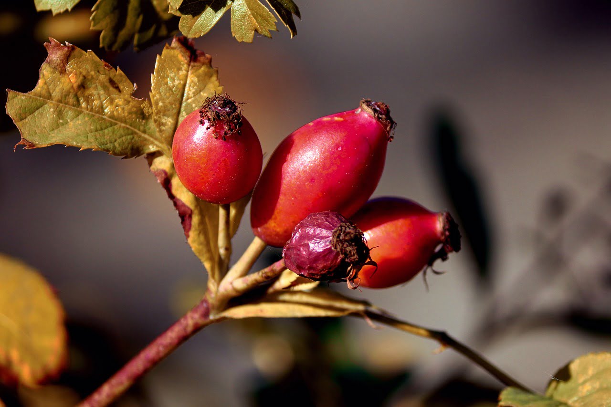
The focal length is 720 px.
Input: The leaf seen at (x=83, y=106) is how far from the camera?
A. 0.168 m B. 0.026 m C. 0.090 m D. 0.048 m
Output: C.
